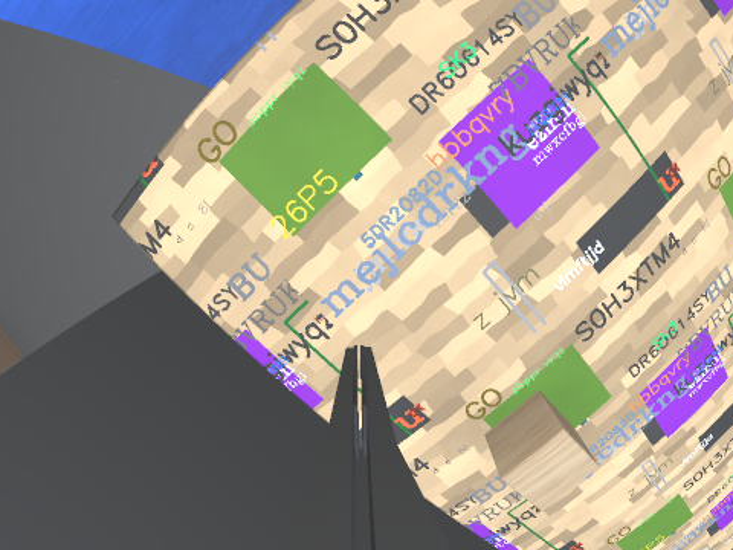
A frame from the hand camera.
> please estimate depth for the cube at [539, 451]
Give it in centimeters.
roughly 19.5 cm
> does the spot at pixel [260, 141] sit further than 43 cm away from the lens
no
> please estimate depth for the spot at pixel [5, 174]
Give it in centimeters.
roughly 86.9 cm
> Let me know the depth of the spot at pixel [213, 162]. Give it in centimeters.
roughly 20.1 cm
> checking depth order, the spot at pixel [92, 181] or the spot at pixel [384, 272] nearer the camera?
the spot at pixel [384, 272]
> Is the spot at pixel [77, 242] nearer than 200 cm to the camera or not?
yes
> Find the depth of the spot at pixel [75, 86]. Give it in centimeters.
roughly 81.5 cm
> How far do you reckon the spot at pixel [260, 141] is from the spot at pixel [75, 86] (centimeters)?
roughly 96.9 cm
